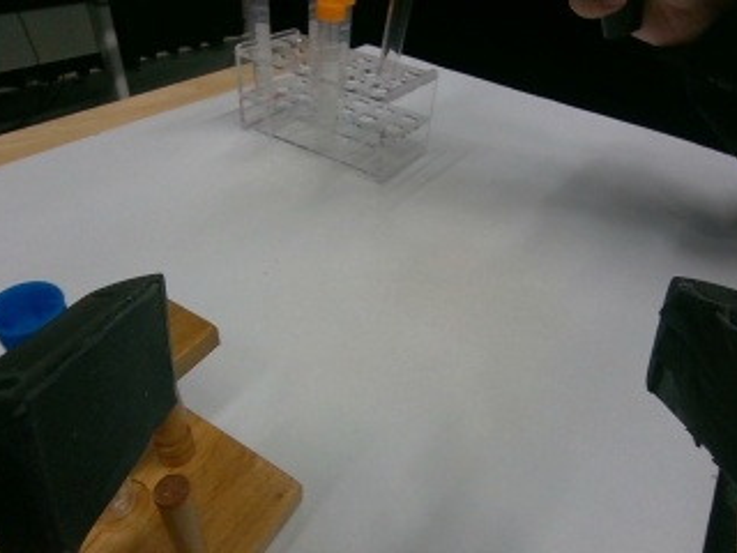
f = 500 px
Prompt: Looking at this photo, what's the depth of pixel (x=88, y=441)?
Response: 6 centimetres.

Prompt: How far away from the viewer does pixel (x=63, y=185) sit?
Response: 37 centimetres.

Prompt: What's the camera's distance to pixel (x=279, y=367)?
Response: 26 centimetres.

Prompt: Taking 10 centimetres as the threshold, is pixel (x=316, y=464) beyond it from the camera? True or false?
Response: True.

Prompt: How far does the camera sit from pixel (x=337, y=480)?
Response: 21 centimetres.

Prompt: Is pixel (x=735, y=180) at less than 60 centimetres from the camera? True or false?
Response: True.

